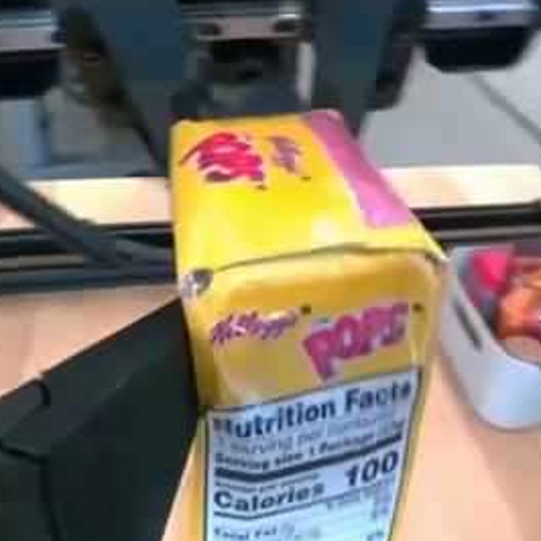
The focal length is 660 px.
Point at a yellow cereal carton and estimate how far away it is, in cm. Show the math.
Position in the image: (310, 259)
Edges: (194, 354), (433, 343)
Size in pixels = √((433 − 194)² + (354 − 343)²) = 239 px
True size ≈ 3.7 cm
Distance = focal length × true size ÷ size in pixels = 660 × 3.7 ÷ 239 = 10.2 cm
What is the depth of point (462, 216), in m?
0.738
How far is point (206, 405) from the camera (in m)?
0.099
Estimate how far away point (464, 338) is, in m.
0.533
